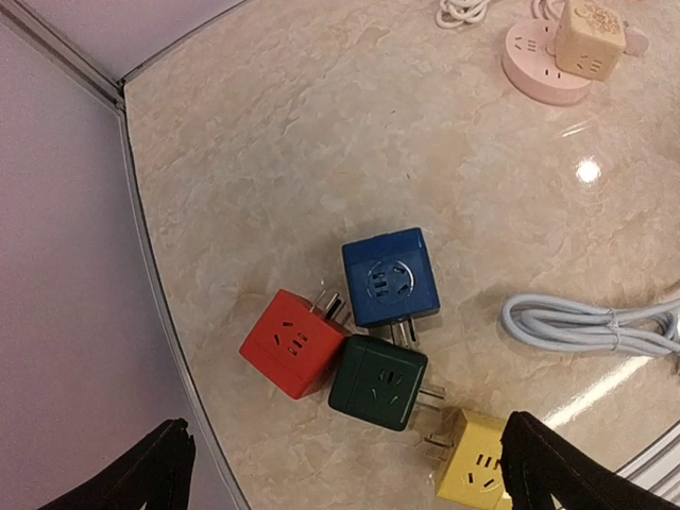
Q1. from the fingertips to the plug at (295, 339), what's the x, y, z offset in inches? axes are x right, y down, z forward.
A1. [-1.3, 0.3, 6.5]

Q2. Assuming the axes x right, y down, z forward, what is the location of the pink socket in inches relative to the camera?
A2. [7.2, -6.9, 11.7]

